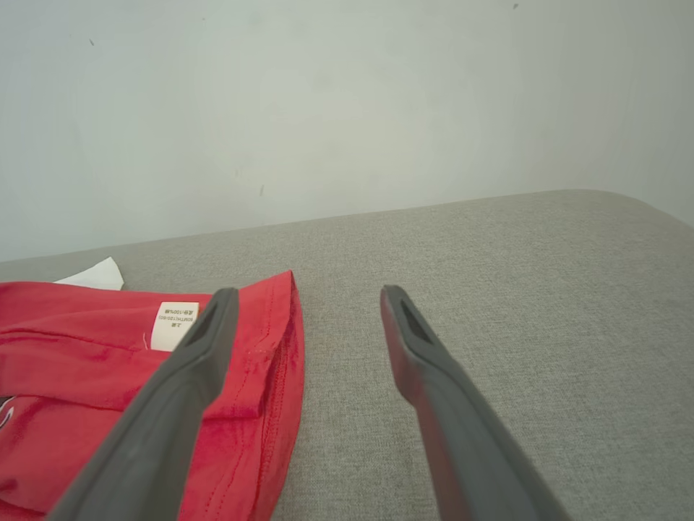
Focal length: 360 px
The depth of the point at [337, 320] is 10 inches.
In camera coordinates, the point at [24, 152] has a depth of 22 inches.
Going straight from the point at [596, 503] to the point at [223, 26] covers 24 inches.
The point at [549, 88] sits 22 inches from the camera.
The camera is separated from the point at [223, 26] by 19 inches.
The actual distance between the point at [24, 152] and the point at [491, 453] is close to 31 inches.
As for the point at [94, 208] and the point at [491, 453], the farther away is the point at [94, 208].
